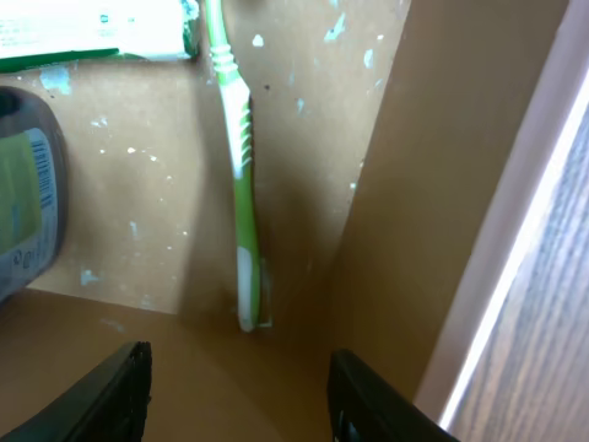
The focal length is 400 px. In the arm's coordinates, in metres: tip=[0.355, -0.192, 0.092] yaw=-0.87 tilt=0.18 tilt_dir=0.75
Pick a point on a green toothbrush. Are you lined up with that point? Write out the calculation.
Green toothbrush: at (233, 90)
Going straight down, the gripper lands at: (236, 242)
Error right in the picture ≈ -0.002 m
Error up in the picture ≈ 0.064 m
Picture right, in the arm's axes = (cos(yaw), sin(yaw)) = (cos(-0.87), sin(-0.87)) = (0.645, -0.764)
Picture up, in the arm's axes = (-sin(yaw), cos(yaw)) = (0.764, 0.645)
Move = error right × picture right + error up × picture up = -0.002 × (0.645, -0.764) + 0.064 × (0.764, 0.645) = (0.048, 0.043) m
Goal = tip + move = (0.355, -0.192) + (0.048, 0.043) = (0.403, -0.149) m
Length of the move = √(0.048² + 0.043²) = 0.064 m
Lined up (within 0.02 m)? 0.064 ≥ 0.02, so no
